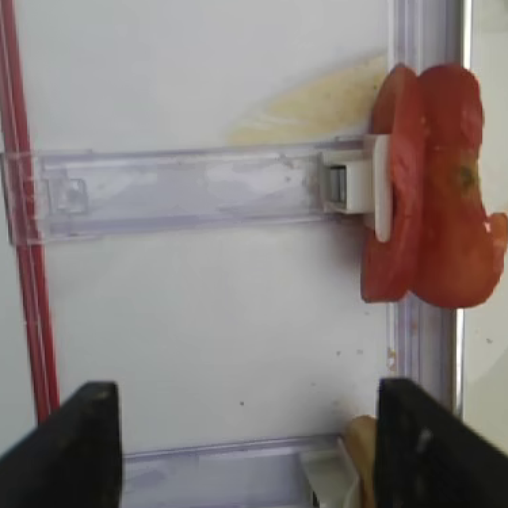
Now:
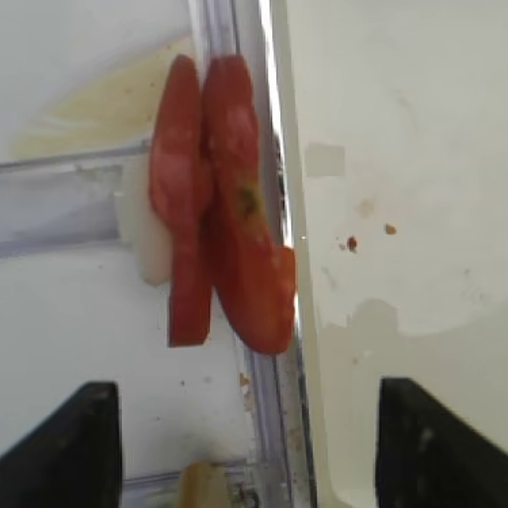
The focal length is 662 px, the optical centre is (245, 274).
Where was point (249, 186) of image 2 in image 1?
[469, 164]
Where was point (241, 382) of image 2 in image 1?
[389, 355]
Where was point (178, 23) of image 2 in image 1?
[373, 45]
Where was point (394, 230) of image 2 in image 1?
out of view
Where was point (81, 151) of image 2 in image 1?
[285, 142]
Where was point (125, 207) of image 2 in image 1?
[355, 179]
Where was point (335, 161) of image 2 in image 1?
[490, 166]
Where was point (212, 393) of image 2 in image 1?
[363, 363]
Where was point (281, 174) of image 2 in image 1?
hidden
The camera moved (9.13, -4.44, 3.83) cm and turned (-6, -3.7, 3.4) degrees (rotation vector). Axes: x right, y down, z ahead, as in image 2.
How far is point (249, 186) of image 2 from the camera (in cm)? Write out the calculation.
In image 1: (469, 164)
Lens distortion: small
Corrected for the turn = (469, 164) rotated by (6, 3.7, -3.4) degrees = (515, 72)
Shift in x = 515 - 249 = 266 px
Pixels from centre = 515 - 245 = 270 px
Depth = (focal length * move right - pixels from centre * move ahead) / shift = (662 * 9.13 - 270 * 3.83) / 266 = (6044.06 - 1034.1) / 266 = 5009.96 / 266 = 18.8 cm
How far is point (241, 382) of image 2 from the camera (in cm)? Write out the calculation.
In image 1: (389, 355)
Lens distortion: small
Corrected for the turn = (389, 355) rotated by (6, 3.7, -3.4) degrees = (436, 276)
Shift in x = 436 - 241 = 195 px
Pixels from centre = 436 - 245 = 191 px
Depth = (focal length * move right - pixels from centre * move ahead) / shift = (662 * 9.13 - 191 * 3.83) / 195 = (6044.06 - 731.53) / 195 = 5312.53 / 195 = 27.2 cm
